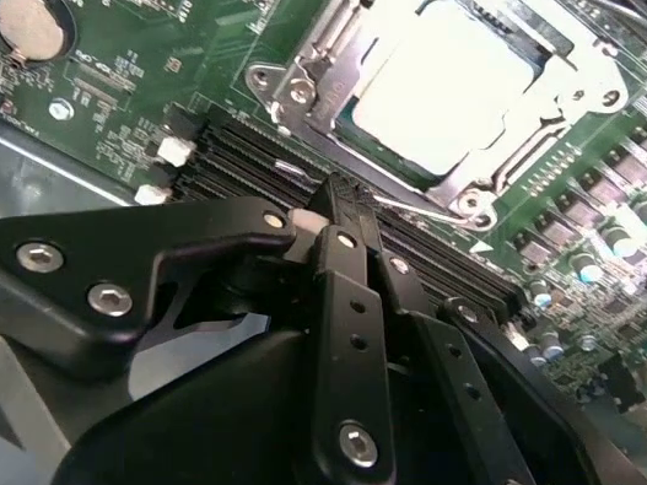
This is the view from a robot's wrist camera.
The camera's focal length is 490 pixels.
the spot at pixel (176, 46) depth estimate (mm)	147
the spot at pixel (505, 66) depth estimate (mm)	140
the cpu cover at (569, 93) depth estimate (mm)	148
